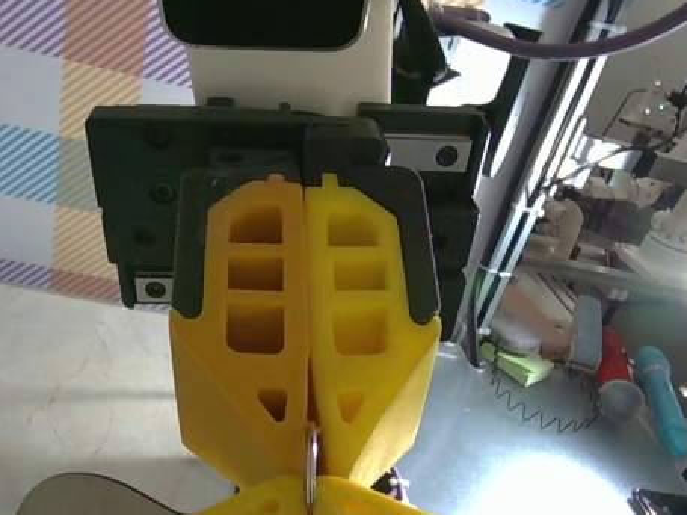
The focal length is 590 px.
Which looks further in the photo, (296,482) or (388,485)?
(388,485)

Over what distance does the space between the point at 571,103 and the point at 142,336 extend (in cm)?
55.5

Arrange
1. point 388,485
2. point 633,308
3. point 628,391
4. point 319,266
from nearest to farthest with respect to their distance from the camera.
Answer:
point 319,266 < point 388,485 < point 628,391 < point 633,308

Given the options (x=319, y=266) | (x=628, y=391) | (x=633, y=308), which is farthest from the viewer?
(x=633, y=308)

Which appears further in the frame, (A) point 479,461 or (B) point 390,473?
(A) point 479,461

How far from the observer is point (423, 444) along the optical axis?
2.012 feet

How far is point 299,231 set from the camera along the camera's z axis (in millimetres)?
118

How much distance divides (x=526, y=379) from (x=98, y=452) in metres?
0.530

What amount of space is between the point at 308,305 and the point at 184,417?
3.2 cm

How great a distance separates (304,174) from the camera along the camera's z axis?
12.8 centimetres

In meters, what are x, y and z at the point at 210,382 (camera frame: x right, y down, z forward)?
(-0.022, 0.021, 0.098)

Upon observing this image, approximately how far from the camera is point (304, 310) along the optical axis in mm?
108

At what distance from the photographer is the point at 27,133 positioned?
2.221 ft

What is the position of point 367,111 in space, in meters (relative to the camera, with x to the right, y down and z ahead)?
(0.006, -0.039, 0.161)

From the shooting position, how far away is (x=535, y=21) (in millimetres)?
688

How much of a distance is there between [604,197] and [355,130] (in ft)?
3.971

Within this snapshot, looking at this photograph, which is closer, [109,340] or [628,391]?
[109,340]

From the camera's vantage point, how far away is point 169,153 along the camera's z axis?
0.141 m

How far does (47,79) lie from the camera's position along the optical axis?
0.655m

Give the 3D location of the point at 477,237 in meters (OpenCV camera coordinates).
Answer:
(0.172, -0.024, 0.781)

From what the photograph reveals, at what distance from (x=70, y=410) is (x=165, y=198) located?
45.0 cm

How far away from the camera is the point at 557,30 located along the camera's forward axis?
695 mm

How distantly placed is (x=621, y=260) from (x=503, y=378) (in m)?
0.710
